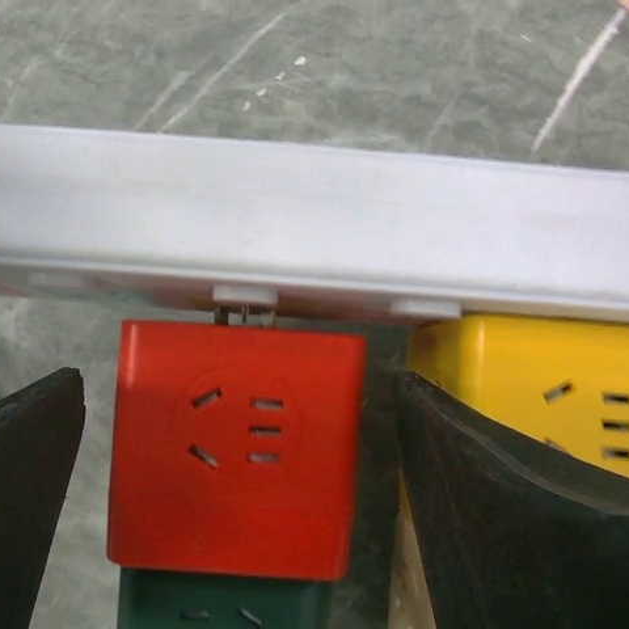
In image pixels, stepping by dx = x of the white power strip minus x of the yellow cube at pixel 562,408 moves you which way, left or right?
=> left
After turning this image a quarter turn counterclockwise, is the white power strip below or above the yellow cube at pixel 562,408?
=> below
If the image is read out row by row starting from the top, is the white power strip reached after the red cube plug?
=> no
